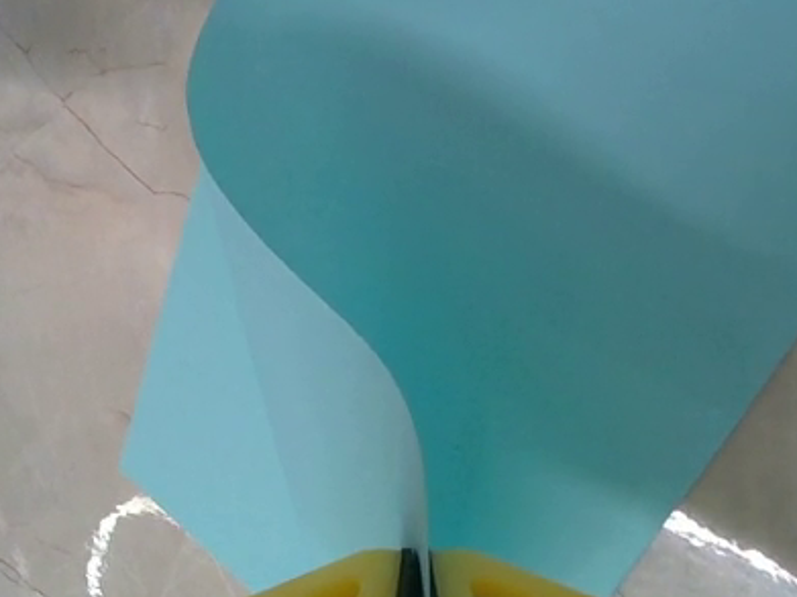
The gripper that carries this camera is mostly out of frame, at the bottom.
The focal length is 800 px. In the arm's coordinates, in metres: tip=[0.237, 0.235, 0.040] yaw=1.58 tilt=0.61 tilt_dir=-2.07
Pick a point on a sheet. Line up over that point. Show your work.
Sheet: pixel (616, 164)
Where the gripper would land: (526, 490)
Gap right in the image ≈ 0.012 m
Gap up in the image ≈ 0.048 m
Image right, in the arm's axes = (cos(yaw), sin(yaw)) = (cos(1.58), sin(1.58)) = (-0.009, 1.000)
Image up, in the arm's axes = (-sin(yaw), cos(yaw)) = (-1.000, -0.009)
Move = gap right × image right + gap up × image up = 0.012 × (-0.009, 1.000) + 0.048 × (-1.000, -0.009) = (-0.048, 0.012) m
New position = tip + move = (0.237, 0.235) + (-0.048, 0.012) = (0.189, 0.247) m
Length of the move = √((-0.048)² + 0.012²) = 0.049 m
Already lined up (within 0.02 m)? 0.049 ≥ 0.02, so no
